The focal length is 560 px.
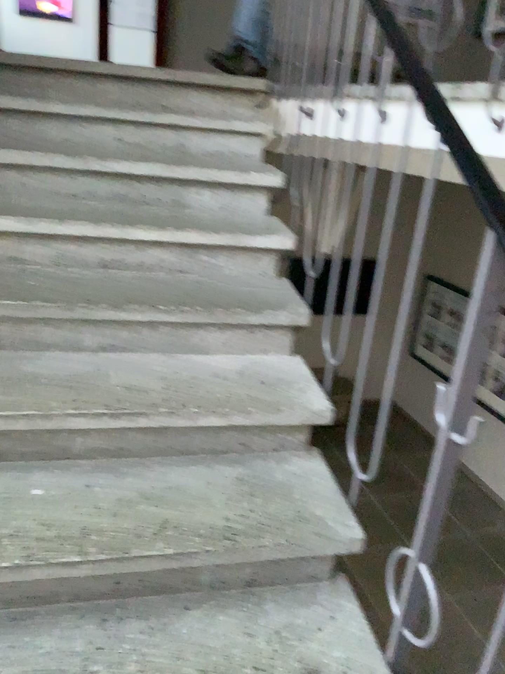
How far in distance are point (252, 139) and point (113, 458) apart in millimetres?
1488

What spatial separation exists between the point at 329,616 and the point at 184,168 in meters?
1.55

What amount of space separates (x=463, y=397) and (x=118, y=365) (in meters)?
0.94

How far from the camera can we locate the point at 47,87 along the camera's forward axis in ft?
7.93

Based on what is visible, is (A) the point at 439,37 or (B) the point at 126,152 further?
(B) the point at 126,152

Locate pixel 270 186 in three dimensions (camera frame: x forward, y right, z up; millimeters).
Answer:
(2195, 76, 558)

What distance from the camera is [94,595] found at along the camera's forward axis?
1.22m

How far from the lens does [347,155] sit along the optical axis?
2.66 metres

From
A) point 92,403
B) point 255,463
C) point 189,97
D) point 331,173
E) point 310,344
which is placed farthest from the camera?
point 331,173

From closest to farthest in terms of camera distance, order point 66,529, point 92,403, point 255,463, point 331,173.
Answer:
point 66,529 → point 92,403 → point 255,463 → point 331,173

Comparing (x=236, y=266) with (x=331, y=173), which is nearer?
(x=236, y=266)

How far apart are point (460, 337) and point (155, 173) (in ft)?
4.69

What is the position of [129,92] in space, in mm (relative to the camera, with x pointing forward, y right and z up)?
(2479, -542, 1048)

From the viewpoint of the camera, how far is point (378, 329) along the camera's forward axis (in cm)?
135

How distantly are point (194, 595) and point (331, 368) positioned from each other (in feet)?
2.13

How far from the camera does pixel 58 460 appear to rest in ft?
4.59

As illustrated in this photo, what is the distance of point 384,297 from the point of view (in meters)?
1.31

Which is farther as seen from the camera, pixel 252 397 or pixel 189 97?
pixel 189 97

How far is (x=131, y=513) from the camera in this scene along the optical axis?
1249 millimetres

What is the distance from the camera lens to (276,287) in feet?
5.99

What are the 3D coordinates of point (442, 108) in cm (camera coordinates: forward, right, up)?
(178, 60, 70)

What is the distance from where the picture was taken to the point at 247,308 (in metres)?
1.71

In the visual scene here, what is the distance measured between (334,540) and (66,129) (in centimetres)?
185
